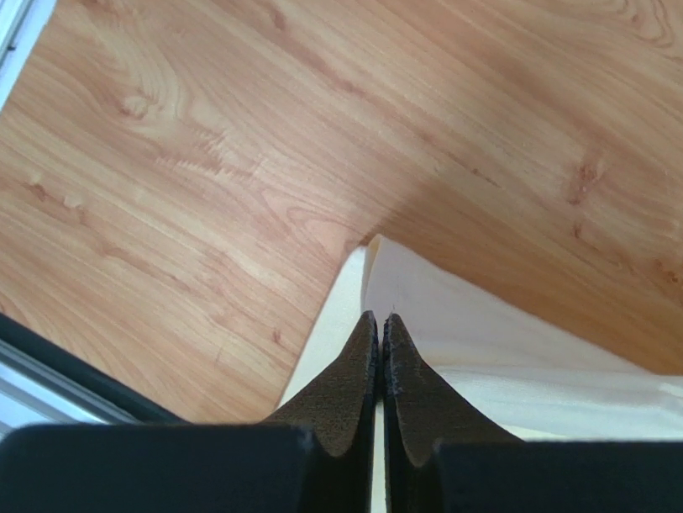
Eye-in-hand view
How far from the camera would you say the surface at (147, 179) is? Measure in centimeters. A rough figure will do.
~35 cm
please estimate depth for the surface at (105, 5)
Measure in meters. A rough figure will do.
~0.33 m
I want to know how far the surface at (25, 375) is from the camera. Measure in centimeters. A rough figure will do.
~39 cm
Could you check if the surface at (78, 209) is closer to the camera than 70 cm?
Yep
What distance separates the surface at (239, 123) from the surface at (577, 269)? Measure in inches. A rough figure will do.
~9 in
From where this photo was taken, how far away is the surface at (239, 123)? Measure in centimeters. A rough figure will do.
~34 cm
